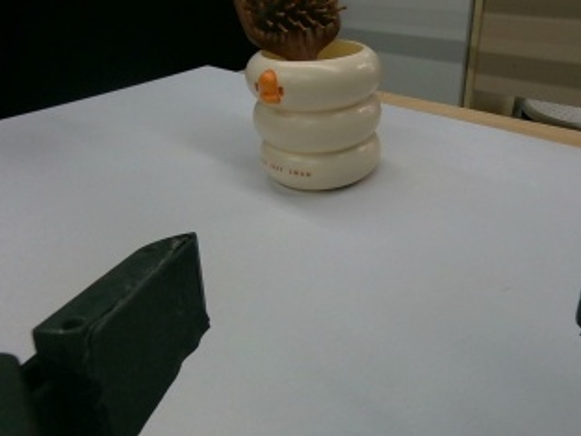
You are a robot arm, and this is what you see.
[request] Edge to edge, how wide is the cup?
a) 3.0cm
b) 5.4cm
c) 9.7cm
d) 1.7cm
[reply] c) 9.7cm
